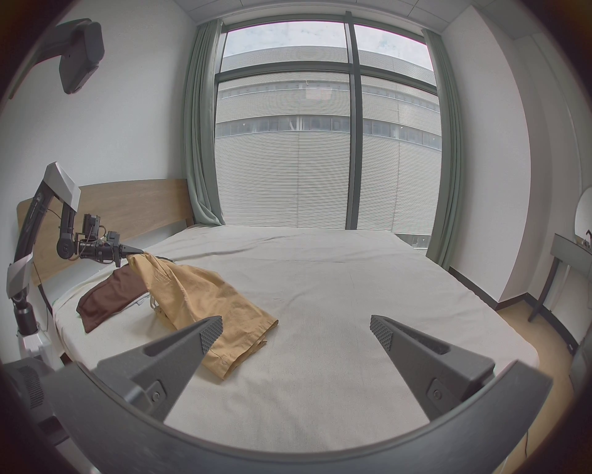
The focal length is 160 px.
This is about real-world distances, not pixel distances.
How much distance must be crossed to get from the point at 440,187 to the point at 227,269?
1928 mm

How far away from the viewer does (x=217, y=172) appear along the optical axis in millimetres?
1437

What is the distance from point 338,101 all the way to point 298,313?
1786 mm

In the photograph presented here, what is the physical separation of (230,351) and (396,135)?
6.135ft

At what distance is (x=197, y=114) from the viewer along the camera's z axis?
3.728 feet

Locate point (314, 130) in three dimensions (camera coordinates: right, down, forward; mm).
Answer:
(175, -1009, 1333)

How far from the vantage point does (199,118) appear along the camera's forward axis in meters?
1.153

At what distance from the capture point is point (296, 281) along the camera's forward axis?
62.4cm

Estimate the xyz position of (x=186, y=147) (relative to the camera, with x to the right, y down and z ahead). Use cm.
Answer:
(-104.1, -84.1, 120.3)

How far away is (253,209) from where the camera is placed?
1.531 metres

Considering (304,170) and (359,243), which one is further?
(304,170)

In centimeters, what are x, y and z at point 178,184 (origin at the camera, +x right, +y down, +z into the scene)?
(-111.1, -49.4, 124.9)

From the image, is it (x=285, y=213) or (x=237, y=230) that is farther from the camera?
(x=285, y=213)

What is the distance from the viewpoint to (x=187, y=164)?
4.084 feet

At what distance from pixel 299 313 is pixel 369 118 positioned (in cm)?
165.8

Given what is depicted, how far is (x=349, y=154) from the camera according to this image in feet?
4.552

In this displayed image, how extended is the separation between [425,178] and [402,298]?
1444mm

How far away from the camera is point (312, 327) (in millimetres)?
401

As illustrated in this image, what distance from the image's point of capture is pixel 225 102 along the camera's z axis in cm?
125.5

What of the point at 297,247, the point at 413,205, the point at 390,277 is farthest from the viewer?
the point at 413,205

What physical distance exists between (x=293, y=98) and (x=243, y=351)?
72.95 inches

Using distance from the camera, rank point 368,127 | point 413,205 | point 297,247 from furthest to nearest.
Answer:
point 413,205, point 368,127, point 297,247

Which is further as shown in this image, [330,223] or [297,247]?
[330,223]
